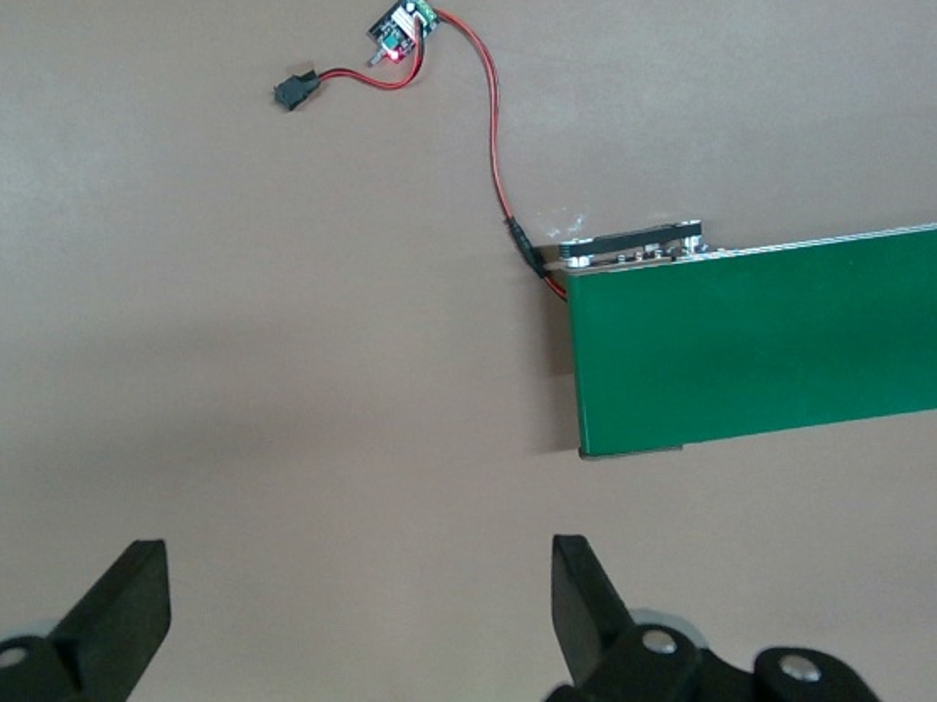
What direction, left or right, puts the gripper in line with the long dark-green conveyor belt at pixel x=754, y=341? Right.
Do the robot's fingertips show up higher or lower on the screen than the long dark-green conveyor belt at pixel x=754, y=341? Lower.
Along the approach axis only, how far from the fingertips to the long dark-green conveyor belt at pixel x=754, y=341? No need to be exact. 14 in.
